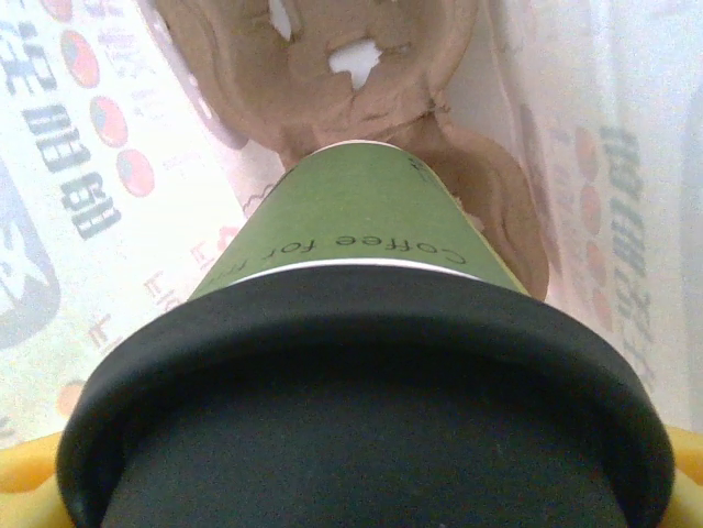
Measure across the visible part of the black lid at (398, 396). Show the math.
True size ≈ 7.7 cm
Opposite edges: (81, 396), (646, 396)
Size in the image = 646 − 81 = 565 px
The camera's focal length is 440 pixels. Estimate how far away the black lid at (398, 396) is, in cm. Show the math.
Depth = focal length × true size / size in the image = 440 × 7.7 / 565 = 6.0 cm
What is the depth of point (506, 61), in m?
0.19
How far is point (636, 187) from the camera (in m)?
0.20
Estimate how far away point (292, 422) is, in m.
0.06
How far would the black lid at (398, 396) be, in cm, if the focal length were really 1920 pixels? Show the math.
Depth = focal length × true size / size in the image = 1920 × 7.7 / 565 = 26.2 cm
